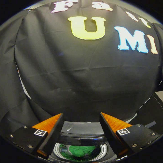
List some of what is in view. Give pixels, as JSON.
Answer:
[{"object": "washing machine", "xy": [80, 130]}]

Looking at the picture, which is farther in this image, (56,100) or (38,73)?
(56,100)

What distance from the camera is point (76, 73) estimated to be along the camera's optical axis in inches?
22.53

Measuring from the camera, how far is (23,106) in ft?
1.494

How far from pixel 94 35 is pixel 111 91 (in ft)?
1.996

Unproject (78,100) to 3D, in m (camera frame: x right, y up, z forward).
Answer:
(-0.033, -0.203, 0.658)

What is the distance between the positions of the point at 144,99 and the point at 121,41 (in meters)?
0.928

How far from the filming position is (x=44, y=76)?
1.736 feet

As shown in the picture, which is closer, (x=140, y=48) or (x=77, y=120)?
(x=140, y=48)

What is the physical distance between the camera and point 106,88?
65.1 cm

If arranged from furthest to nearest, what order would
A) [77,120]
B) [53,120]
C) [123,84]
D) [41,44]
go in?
[77,120], [123,84], [41,44], [53,120]

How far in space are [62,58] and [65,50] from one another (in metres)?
0.080

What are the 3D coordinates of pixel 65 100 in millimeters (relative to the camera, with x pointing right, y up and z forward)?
(-141, -199, 639)

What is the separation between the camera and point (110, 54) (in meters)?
0.554

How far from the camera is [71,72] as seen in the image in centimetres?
56.4

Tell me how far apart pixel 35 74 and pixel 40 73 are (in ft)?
0.137

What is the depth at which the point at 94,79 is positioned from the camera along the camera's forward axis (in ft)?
2.001

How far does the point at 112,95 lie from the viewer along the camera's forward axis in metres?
0.684
